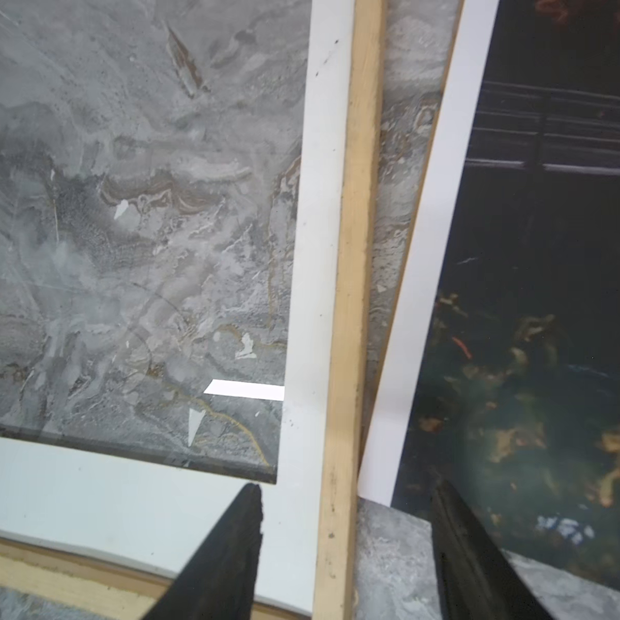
### For a straight-on approach to the pane seen at (112, 282), what lateral and vertical repositioning does the gripper need first? Answer in a sentence.
To point right at the pane seen at (112, 282), I need to shift 13.9 centimetres to the left and 0.3 centimetres up.

### what's the forward distance to the pane seen at (112, 282) from the fingertips along the approach axis
Answer in a sentence.
The fingertips would draw level with the pane seen at (112, 282) after a forward move of 13.4 centimetres.

